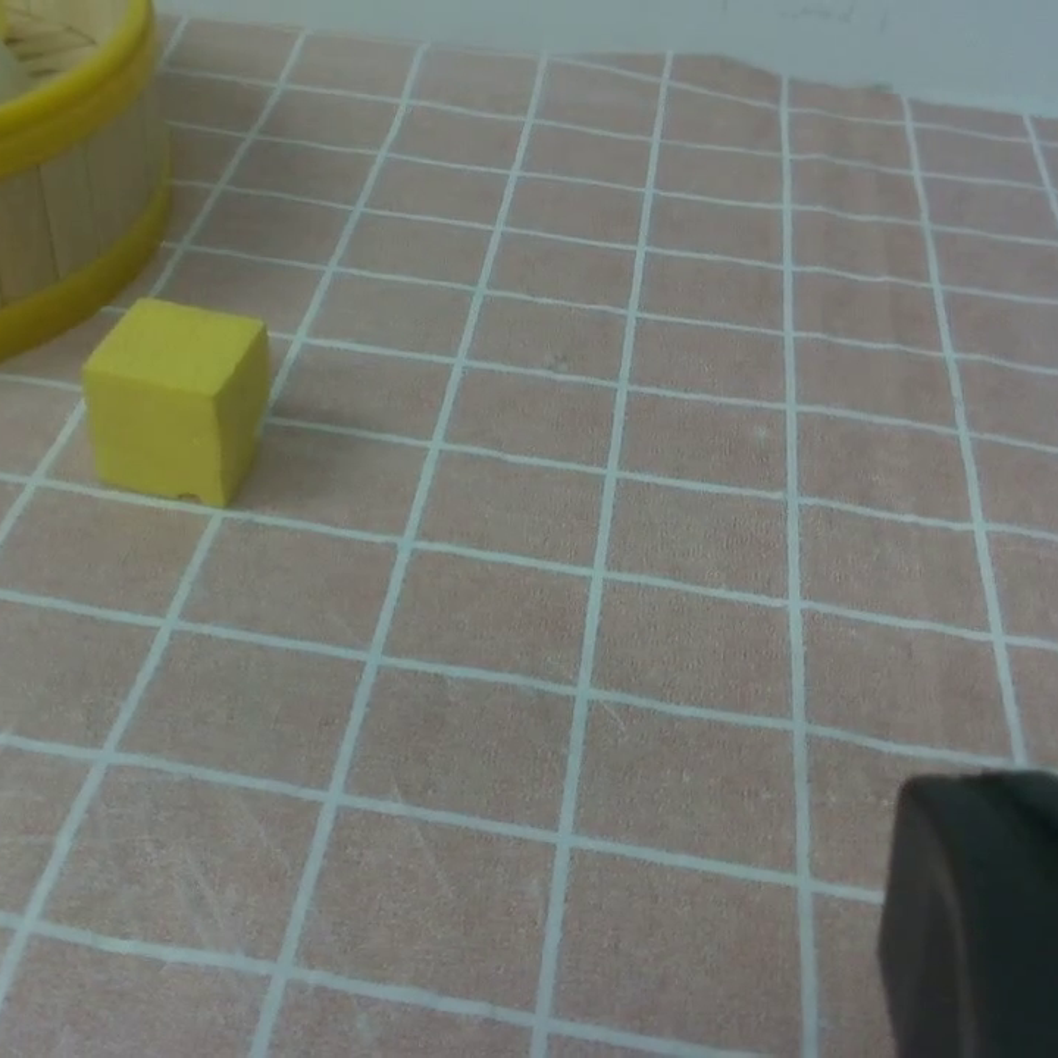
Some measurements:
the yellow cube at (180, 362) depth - 0.318 meters
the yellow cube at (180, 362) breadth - 0.045 meters
